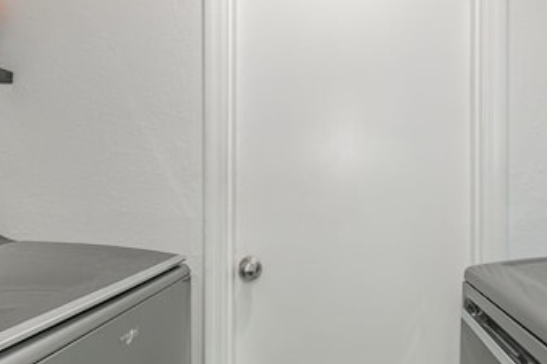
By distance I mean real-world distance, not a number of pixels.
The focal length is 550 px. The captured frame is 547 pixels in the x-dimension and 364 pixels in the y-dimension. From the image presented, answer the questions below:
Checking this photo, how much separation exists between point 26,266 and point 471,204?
3.68ft

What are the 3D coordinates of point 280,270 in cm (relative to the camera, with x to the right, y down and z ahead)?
(3, 27, 164)

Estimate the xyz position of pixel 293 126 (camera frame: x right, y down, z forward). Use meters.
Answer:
(0.06, -0.16, 1.62)

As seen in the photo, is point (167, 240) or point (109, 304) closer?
point (109, 304)

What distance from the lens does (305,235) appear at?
1.62 meters

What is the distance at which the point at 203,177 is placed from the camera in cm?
159

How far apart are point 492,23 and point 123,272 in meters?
1.13

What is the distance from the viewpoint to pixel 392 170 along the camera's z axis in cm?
158

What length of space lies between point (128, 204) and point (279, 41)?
64 centimetres

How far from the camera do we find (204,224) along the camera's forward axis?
5.20ft

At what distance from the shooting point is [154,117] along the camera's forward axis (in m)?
1.62

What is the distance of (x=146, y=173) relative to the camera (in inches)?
63.9

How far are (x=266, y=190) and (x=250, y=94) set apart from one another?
0.94 ft

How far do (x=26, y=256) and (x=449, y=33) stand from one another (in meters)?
1.25

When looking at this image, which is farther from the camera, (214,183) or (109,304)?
(214,183)

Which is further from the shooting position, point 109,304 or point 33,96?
point 33,96

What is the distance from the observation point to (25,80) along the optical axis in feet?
5.48

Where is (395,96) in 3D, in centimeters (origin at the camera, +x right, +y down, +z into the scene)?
(36, -25, 158)

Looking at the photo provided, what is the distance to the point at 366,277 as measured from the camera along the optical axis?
1597 millimetres

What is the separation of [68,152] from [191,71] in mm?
429

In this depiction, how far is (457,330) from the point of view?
1.56 meters
